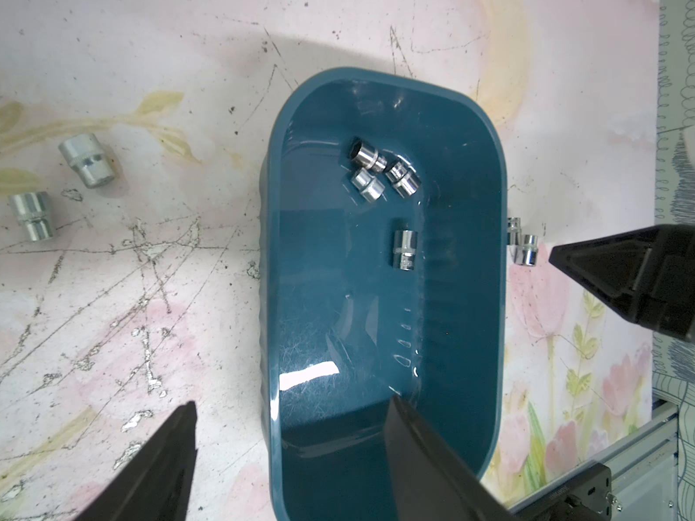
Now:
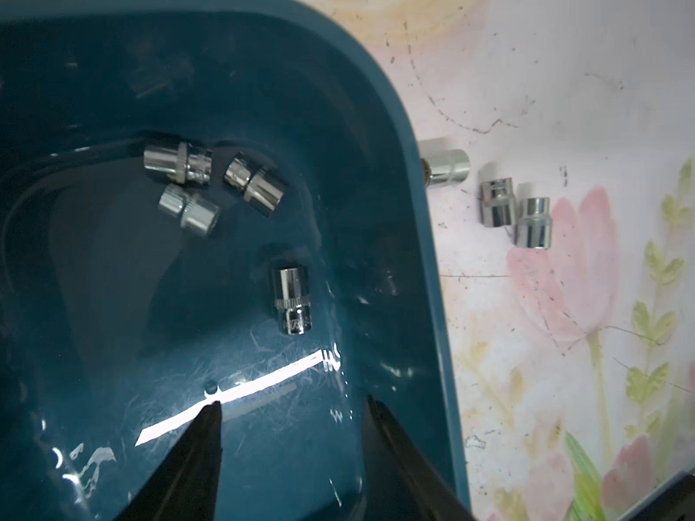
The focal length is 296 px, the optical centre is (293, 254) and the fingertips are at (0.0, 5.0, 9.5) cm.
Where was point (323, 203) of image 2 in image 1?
[430, 203]
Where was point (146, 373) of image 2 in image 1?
[320, 273]
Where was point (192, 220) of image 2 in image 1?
[370, 191]
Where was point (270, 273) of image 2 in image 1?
[395, 232]
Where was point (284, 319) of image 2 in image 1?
[399, 259]
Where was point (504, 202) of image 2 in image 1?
[514, 231]
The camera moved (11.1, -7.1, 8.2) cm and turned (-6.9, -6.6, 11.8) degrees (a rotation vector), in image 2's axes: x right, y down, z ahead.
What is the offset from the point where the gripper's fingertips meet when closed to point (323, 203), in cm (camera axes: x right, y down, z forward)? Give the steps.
In image 1: (430, 203)
Lens distortion: small
Corrected for the turn = (430, 203) rotated by (6.9, 6.6, -11.8) degrees = (461, 127)
Shift in x = 461 - 323 = 138 px
Pixels from centre = 461 - 293 = 168 px
Depth = (focal length * move right - pixels from centre * move ahead) / shift = (296 * 11.1 - 168 * 8.2) / 138 = (3285.6 - 1377.6) / 138 = 1908 / 138 = 13.8 cm
Right of the camera ~ 1.4 cm
Down from the camera ~ -2.2 cm
From the fingertips = (right, down, depth) - fingertips = (1.4, -2.2, 13.8) - (0.0, 5.0, 9.5) = (1.4, -7.2, 4.3) cm
Between the fingers? no
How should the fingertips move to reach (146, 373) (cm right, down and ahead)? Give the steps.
In image 1: (320, 273)
Lens distortion: small
Corrected for the turn = (320, 273) rotated by (6.9, 6.6, -11.8) degrees = (354, 228)
Shift in x = 354 - 146 = 208 px
Pixels from centre = 354 - 293 = 61 px
Depth = (focal length * move right - pixels from centre * move ahead) / shift = (296 * 11.1 - 61 * 8.2) / 208 = (3285.6 - 500.2) / 208 = 2785.4 / 208 = 13.4 cm
Right of the camera ~ -6.7 cm
Down from the camera ~ 5.0 cm
From the fingertips = (right, down, depth) - fingertips = (-6.7, 5.0, 13.4) - (0.0, 5.0, 9.5) = (-6.7, 0.0, 3.9) cm
Between the fingers? no
